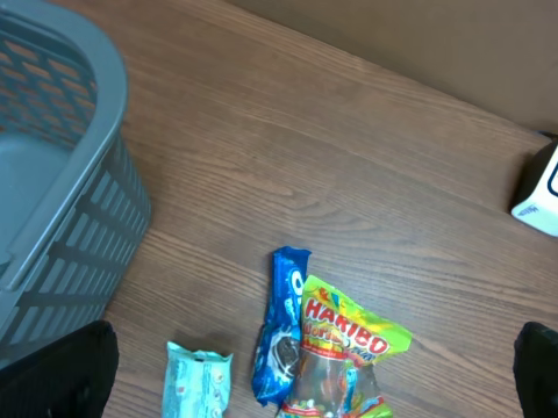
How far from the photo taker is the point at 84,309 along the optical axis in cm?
38.7

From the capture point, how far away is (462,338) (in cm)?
48.4

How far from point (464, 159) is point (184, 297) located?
17.77 inches

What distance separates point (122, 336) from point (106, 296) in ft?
0.212

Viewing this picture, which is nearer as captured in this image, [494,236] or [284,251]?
[284,251]

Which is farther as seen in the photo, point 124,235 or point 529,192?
point 529,192

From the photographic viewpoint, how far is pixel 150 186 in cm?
52.5

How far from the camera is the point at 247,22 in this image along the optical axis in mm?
607

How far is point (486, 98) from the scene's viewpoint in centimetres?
57.1

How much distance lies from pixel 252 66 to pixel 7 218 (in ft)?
1.270

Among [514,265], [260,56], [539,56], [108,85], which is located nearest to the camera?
[108,85]

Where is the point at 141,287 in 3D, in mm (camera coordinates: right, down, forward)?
(-171, 98, 488)

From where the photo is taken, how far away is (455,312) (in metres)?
0.493

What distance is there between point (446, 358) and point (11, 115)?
0.619m

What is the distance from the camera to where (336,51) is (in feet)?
1.970

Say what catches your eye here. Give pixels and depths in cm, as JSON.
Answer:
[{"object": "grey basket", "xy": [31, 174], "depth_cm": 51.4}]

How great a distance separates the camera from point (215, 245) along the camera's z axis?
50.7 cm

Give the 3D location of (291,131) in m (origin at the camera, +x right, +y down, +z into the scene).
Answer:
(0.019, -0.114, 0.557)
